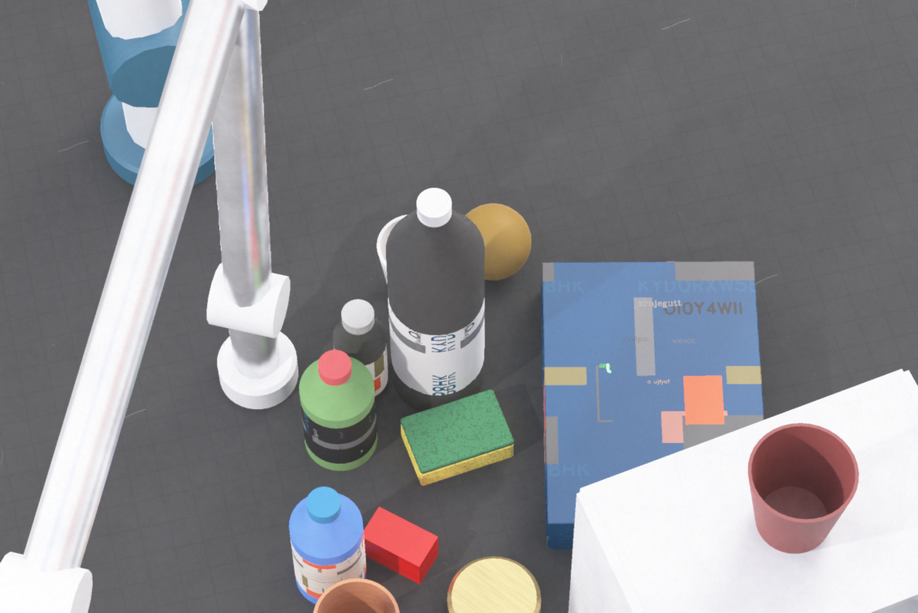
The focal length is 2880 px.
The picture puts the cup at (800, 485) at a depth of 2.36 m.
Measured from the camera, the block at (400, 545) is 2.63 m away.
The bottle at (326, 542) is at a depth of 2.54 m.
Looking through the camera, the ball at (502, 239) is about 2.75 m away.
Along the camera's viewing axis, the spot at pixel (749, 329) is 2.71 m out.
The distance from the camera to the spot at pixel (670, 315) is 2.72 m.
